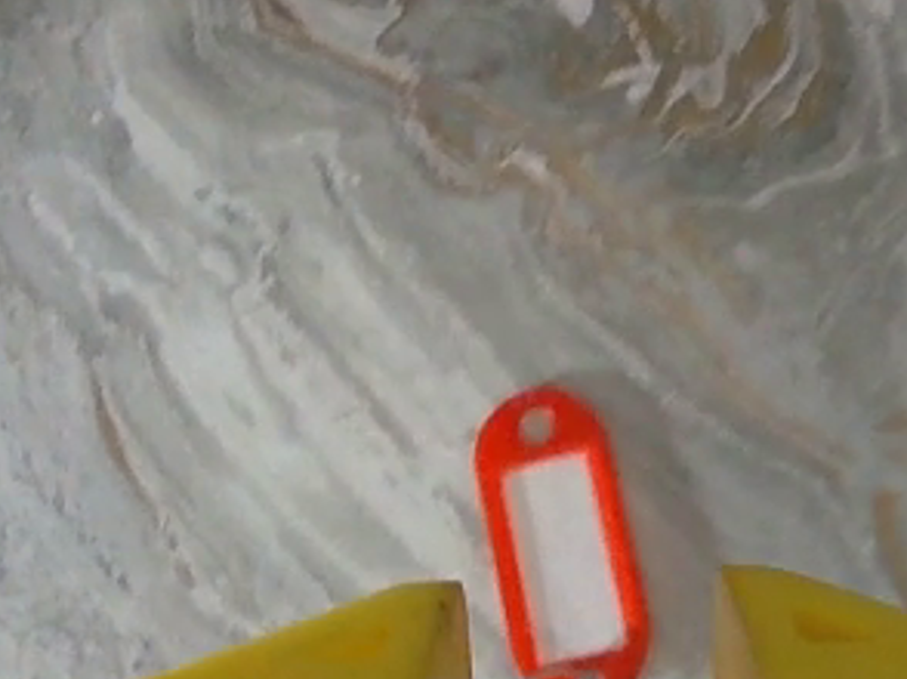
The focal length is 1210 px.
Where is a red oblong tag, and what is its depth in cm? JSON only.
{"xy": [550, 492], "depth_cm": 19.2}
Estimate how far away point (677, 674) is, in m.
0.18
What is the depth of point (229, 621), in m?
0.20
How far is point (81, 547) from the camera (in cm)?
20.4
